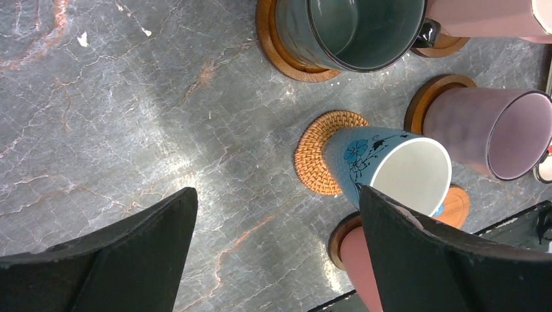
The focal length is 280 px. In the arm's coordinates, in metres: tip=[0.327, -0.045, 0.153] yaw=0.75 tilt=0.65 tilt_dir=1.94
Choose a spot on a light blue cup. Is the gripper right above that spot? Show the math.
Light blue cup: pixel (405, 165)
Going straight down, the gripper lands at: (238, 137)
Offset right in the picture: about 0.134 m
Offset up in the picture: about -0.017 m
Picture right, in the arm's axes = (cos(yaw), sin(yaw)) = (cos(0.75), sin(0.75)) = (0.732, 0.682)
Picture up, in the arm's axes = (-sin(yaw), cos(yaw)) = (-0.682, 0.732)
Move = offset right * picture right + offset up * picture up = 0.134 * (0.732, 0.682) + (-0.017) * (-0.682, 0.732) = (0.110, 0.079) m
Target = tip + move = (0.327, -0.045) + (0.110, 0.079) = (0.437, 0.034) m
Distance to move = sqrt(0.110^2 + 0.079^2) = 0.135 m
Lined up (within 0.02 m)? 0.135 >= 0.02, so no
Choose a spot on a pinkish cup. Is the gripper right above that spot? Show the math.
Pinkish cup: pixel (489, 123)
Going straight down, the gripper lands at: (238, 137)
Offset right in the picture: about 0.217 m
Offset up in the picture: about 0.016 m
Picture right, in the arm's axes = (cos(yaw), sin(yaw)) = (cos(0.75), sin(0.75)) = (0.732, 0.682)
Picture up, in the arm's axes = (-sin(yaw), cos(yaw)) = (-0.682, 0.732)
Move = offset right * picture right + offset up * picture up = 0.217 * (0.732, 0.682) + 0.016 * (-0.682, 0.732) = (0.148, 0.160) m
Target = tip + move = (0.327, -0.045) + (0.148, 0.160) = (0.475, 0.115) m
Distance to move = sqrt(0.148^2 + 0.160^2) = 0.218 m
Lined up (within 0.02 m)? 0.218 >= 0.02, so no
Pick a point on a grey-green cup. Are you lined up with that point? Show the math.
Grey-green cup: pixel (342, 35)
Going straight down, the gripper lands at: (238, 137)
Offset right in the picture: about 0.100 m
Offset up in the picture: about 0.096 m
Picture right, in the arm's axes = (cos(yaw), sin(yaw)) = (cos(0.75), sin(0.75)) = (0.732, 0.682)
Picture up, in the arm's axes = (-sin(yaw), cos(yaw)) = (-0.682, 0.732)
Move = offset right * picture right + offset up * picture up = 0.100 * (0.732, 0.682) + 0.096 * (-0.682, 0.732) = (0.008, 0.138) m
Target = tip + move = (0.327, -0.045) + (0.008, 0.138) = (0.335, 0.093) m
Distance to move = sqrt(0.008^2 + 0.138^2) = 0.138 m
Lined up (within 0.02 m)? 0.138 >= 0.02, so no
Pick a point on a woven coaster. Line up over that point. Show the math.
Woven coaster: pixel (311, 169)
Going straight down, the gripper lands at: (238, 137)
Offset right in the picture: about 0.079 m
Offset up in the picture: about -0.042 m
Picture right, in the arm's axes = (cos(yaw), sin(yaw)) = (cos(0.75), sin(0.75)) = (0.732, 0.682)
Picture up, in the arm's axes = (-sin(yaw), cos(yaw)) = (-0.682, 0.732)
Move = offset right * picture right + offset up * picture up = 0.079 * (0.732, 0.682) + (-0.042) * (-0.682, 0.732) = (0.086, 0.023) m
Target = tip + move = (0.327, -0.045) + (0.086, 0.023) = (0.413, -0.022) m
Distance to move = sqrt(0.086^2 + 0.023^2) = 0.089 m
Lined up before moving (within 0.02 m)? 0.089 >= 0.02, so no
